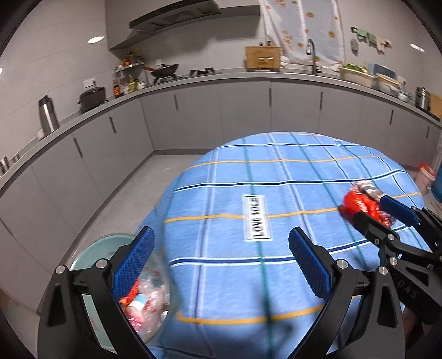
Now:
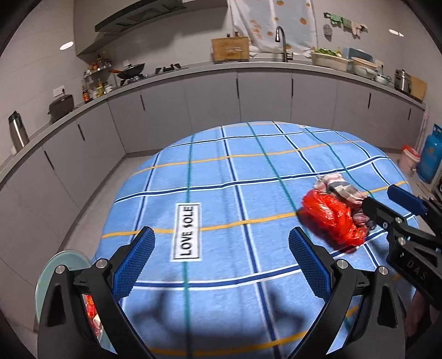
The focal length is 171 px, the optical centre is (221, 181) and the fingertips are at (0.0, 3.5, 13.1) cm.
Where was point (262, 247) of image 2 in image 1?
[317, 231]
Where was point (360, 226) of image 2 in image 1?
[384, 220]
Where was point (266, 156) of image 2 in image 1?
[310, 162]
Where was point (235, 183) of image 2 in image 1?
[290, 182]
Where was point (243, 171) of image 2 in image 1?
[293, 173]
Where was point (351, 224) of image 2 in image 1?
[379, 217]
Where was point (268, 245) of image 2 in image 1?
[320, 230]
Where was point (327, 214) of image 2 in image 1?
[362, 208]
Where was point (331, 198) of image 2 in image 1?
[365, 197]
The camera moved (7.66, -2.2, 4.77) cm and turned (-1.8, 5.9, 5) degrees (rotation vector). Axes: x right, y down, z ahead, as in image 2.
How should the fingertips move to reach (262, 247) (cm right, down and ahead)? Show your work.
Same point in image 1: (317, 231)
Lens distortion: too large to triangulate
Estimated depth ≈ 18.9 cm
Right of the camera ≈ 4.9 cm
Down from the camera ≈ 7.9 cm
Offset = (right, down, depth) − fingertips = (4.9, 7.9, 18.9) − (0.0, 3.5, 13.1) = (4.9, 4.4, 5.8) cm
Between the fingers? no
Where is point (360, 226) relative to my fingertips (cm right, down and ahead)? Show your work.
Same point in image 1: (384, 220)
Lens distortion: too large to triangulate
Estimated depth ≈ 16.4 cm
Right of the camera ≈ 18.5 cm
Down from the camera ≈ 5.9 cm
Offset = (right, down, depth) − fingertips = (18.5, 5.9, 16.4) − (0.0, 3.5, 13.1) = (18.5, 2.4, 3.3) cm
Between the fingers? no
